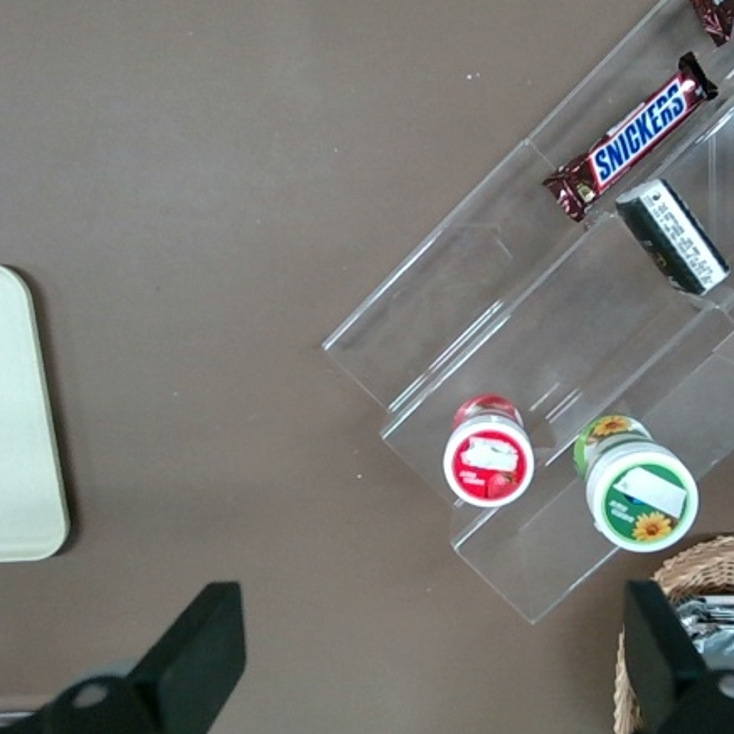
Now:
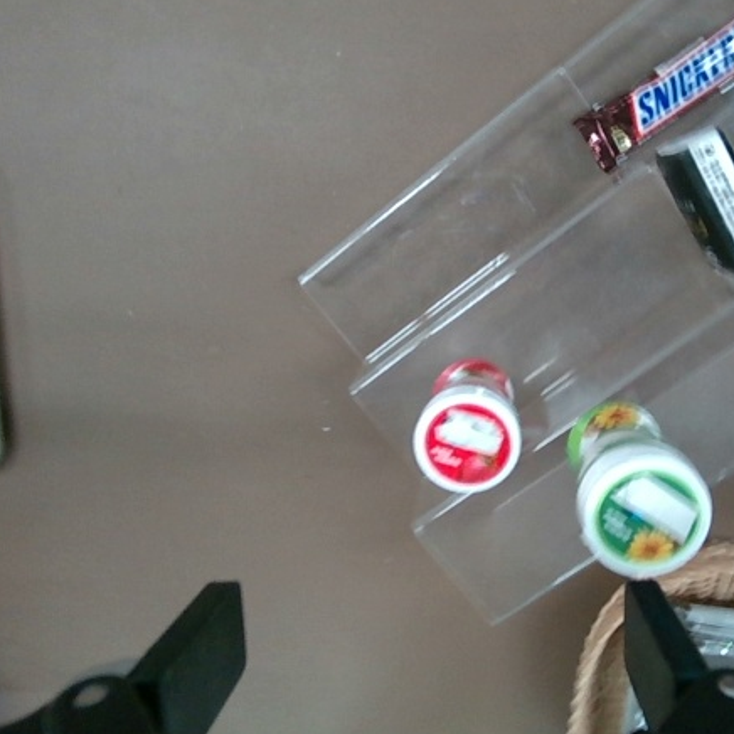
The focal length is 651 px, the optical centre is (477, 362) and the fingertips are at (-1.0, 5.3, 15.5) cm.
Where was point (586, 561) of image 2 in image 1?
[607, 554]
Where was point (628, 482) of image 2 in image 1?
[625, 474]
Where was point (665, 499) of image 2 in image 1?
[658, 483]
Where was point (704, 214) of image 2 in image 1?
[660, 247]
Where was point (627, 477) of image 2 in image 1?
[624, 470]
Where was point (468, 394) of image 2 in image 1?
[484, 423]
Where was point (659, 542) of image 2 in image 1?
[658, 520]
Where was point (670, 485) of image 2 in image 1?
[661, 472]
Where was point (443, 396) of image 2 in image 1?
[463, 427]
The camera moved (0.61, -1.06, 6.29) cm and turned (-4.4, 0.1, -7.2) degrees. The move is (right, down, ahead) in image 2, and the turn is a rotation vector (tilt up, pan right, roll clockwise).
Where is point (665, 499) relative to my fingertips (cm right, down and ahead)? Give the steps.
Match in image 1: (658, 483)
Lens distortion: small
Without the rotation = (658, 483) rotated by (4.4, -0.1, 7.2) degrees = (641, 453)
Parallax in y = 453 - 499 = -46 px
Pixels from centre = 453 - 362 = 91 px
Depth = (focal length · move down - pixels from centre · move ahead) / parallax = (651 · (-1.06) - 91 · 6.29) / (-46) = (-690.06 - 572.39) / (-46) = -1262.45 / (-46) = 27.4 cm
Right of the camera = (x - centre x) · depth / focal length = (665 - 477) · 27.4 / 651 = 7.9 cm
Down from the camera = (y - centre y) · depth / focal length = (499 - 362) · 27.4 / 651 = 5.8 cm
From the fingertips = (right, down, depth) - fingertips = (7.9, 5.8, 27.4) - (-1.0, 5.3, 15.5) = (8.9, 0.5, 11.9) cm
Between the fingers? no
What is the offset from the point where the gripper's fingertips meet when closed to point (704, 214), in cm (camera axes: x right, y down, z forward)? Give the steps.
Match in image 1: (660, 247)
Lens distortion: small
Without the rotation = (660, 247) rotated by (4.4, -0.1, 7.2) degrees = (678, 219)
Parallax in x = 678 - 704 = -26 px
Pixels from centre = 678 - 477 = 201 px
Depth = (focal length · move right - pixels from centre · move ahead) / parallax = (651 · 0.61 - 201 · 6.29) / (-26) = (397.11 - 1264.29) / (-26) = -867.18 / (-26) = 33.4 cm
Right of the camera = (x - centre x) · depth / focal length = (704 - 477) · 33.4 / 651 = 11.6 cm
Down from the camera = (y - centre y) · depth / focal length = (214 - 362) · 33.4 / 651 = -7.6 cm
From the fingertips = (right, down, depth) - fingertips = (11.6, -7.6, 33.4) - (-1.0, 5.3, 15.5) = (12.6, -12.9, 17.9) cm
Between the fingers? no
